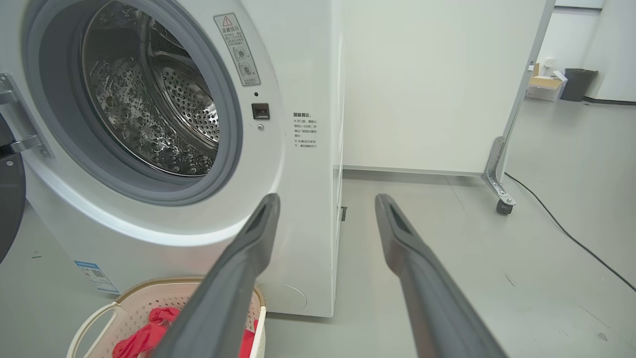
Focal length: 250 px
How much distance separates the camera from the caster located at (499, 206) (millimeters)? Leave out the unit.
780
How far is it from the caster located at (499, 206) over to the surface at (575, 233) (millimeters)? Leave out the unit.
210
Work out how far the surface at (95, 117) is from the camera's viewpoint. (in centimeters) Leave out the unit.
39.1
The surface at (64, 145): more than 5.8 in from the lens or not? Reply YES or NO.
YES.
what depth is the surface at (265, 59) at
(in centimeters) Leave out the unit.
25.5
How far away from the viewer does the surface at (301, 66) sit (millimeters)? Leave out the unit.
243
